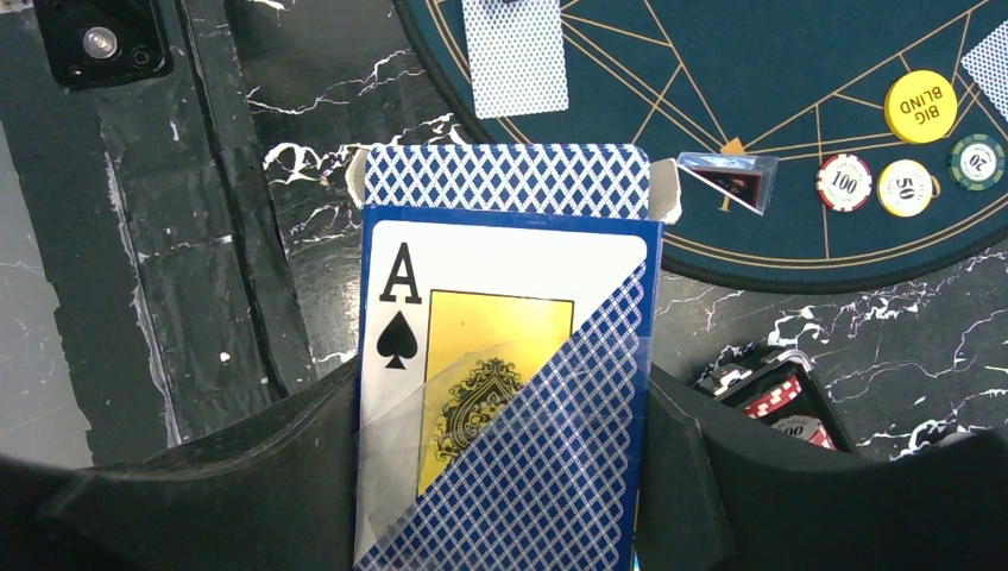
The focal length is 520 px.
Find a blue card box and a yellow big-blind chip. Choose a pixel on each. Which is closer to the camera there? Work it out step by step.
Blue card box: at (505, 393), depth ≈ 11.0 cm
Yellow big-blind chip: at (919, 105), depth ≈ 36.0 cm
Comparison: 11.0 < 36.0
Closer to the camera: blue card box
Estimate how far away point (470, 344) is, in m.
0.111
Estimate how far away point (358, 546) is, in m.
0.114
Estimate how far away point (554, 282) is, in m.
0.109
